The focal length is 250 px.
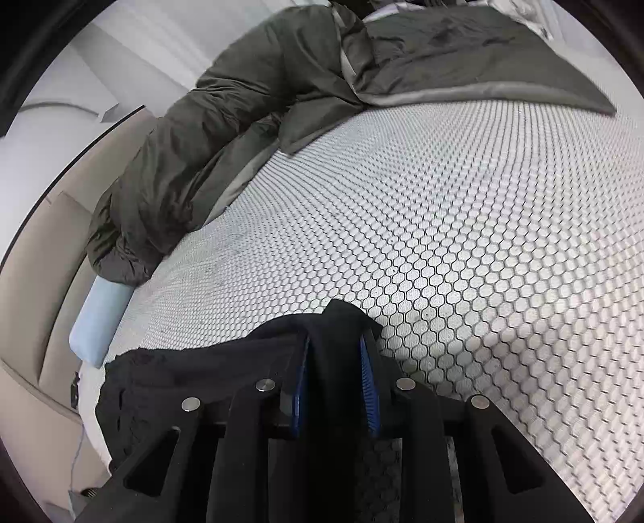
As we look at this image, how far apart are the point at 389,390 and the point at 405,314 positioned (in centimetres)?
8.4

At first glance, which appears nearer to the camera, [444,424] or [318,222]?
[444,424]

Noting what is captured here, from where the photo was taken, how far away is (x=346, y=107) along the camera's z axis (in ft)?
1.37

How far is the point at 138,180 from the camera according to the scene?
1.541ft

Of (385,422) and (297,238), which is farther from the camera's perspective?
(297,238)

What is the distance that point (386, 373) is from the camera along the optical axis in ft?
0.28

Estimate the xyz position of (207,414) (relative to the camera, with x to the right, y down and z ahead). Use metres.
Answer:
(-0.041, 0.046, 0.064)

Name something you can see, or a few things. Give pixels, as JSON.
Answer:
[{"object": "bed", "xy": [463, 225]}]

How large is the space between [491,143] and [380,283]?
20.3 cm

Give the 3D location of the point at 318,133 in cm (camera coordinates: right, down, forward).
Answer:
(-2.7, -28.7, 43.6)

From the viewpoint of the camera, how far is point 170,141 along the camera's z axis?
1.545 ft

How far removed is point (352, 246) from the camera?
0.712 feet

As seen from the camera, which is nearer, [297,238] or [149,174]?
[297,238]

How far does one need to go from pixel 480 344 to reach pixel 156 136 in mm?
782

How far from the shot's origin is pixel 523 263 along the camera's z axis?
0.13 m

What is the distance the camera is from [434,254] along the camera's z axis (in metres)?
0.17

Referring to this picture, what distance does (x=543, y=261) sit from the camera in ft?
0.39

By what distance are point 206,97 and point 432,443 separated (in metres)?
0.78
